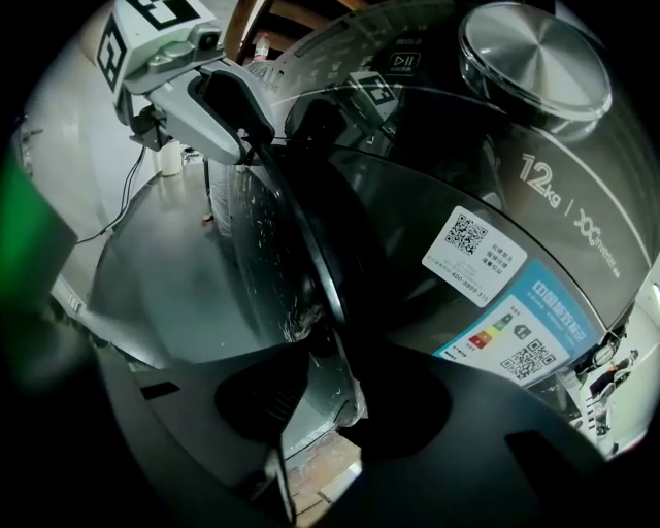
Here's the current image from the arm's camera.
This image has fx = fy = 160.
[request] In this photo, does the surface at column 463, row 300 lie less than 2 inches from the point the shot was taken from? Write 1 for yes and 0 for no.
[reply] 0
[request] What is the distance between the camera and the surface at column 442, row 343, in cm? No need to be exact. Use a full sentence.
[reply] Measured from the camera, the surface at column 442, row 343 is 8 centimeters away.
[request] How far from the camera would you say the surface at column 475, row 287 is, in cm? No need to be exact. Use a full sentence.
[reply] The z-distance from the camera to the surface at column 475, row 287 is 6 centimeters.
